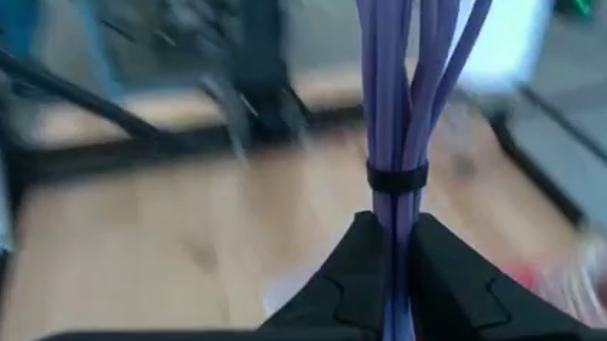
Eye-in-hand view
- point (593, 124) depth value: 218 cm
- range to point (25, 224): 66 cm
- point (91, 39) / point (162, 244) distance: 170 cm
